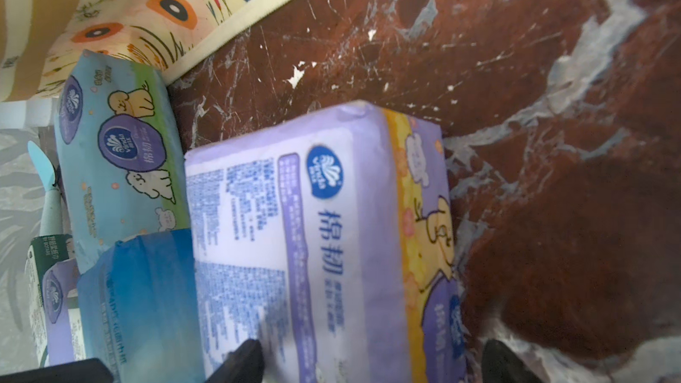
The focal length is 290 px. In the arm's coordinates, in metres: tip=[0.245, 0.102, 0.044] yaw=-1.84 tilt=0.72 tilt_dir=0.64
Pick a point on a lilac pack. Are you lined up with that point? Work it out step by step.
Lilac pack: at (324, 219)
Where the gripper would land if lowered straight down: (371, 351)
Offset right in the picture: about 0.000 m
Offset up in the picture: about 0.044 m
Picture right, in the arm's axes = (cos(yaw), sin(yaw)) = (cos(-1.84), sin(-1.84)) = (-0.266, -0.964)
Picture up, in the arm's axes = (-sin(yaw), cos(yaw)) = (0.964, -0.266)
Move = offset right * picture right + offset up * picture up = 0.000 * (-0.266, -0.964) + 0.044 * (0.964, -0.266) = (0.042, -0.012) m
New position = tip + move = (0.245, 0.102) + (0.042, -0.012) = (0.287, 0.090) m
Length of the move = sqrt(0.042^2 + (-0.012)^2) = 0.044 m
Lined up (within 0.02 m)? 0.044 >= 0.02, so no
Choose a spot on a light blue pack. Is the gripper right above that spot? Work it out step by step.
Light blue pack: at (116, 161)
Where the gripper would land if lowered straight down: (371, 351)
Offset right in the picture: about -0.198 m
Offset up in the picture: about 0.062 m
Picture right, in the arm's axes = (cos(yaw), sin(yaw)) = (cos(-1.84), sin(-1.84)) = (-0.266, -0.964)
Picture up, in the arm's axes = (-sin(yaw), cos(yaw)) = (0.964, -0.266)
Move = offset right * picture right + offset up * picture up = -0.198 * (-0.266, -0.964) + 0.062 * (0.964, -0.266) = (0.112, 0.174) m
New position = tip + move = (0.245, 0.102) + (0.112, 0.174) = (0.357, 0.276) m
Length of the move = sqrt(0.112^2 + 0.174^2) = 0.207 m
Lined up (within 0.02 m)? 0.207 >= 0.02, so no
